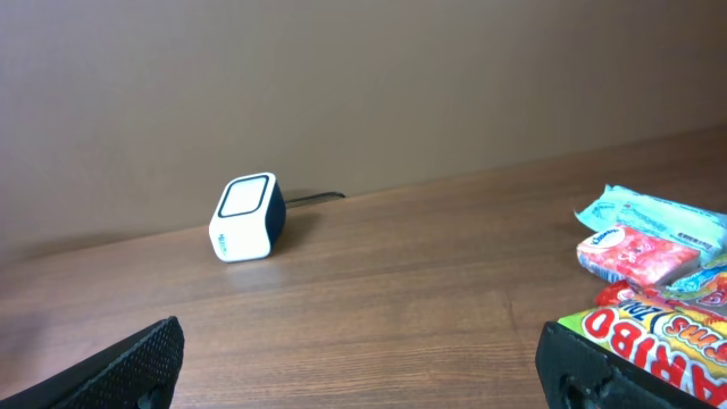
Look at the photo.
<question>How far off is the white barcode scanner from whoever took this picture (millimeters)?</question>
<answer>Maybe 513 millimetres.</answer>
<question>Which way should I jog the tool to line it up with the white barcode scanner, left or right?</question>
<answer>Left for the white barcode scanner.</answer>
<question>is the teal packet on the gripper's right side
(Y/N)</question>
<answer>Y</answer>
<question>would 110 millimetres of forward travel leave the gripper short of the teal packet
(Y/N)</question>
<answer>Y</answer>
